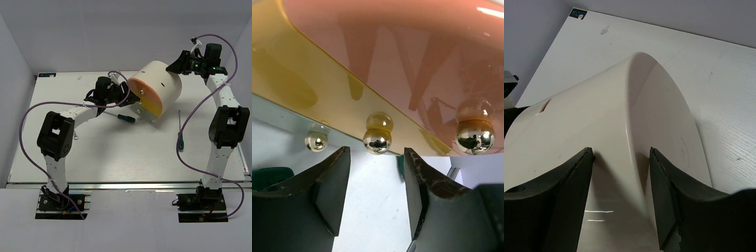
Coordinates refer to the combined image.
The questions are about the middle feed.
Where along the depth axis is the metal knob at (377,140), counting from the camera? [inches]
6.5
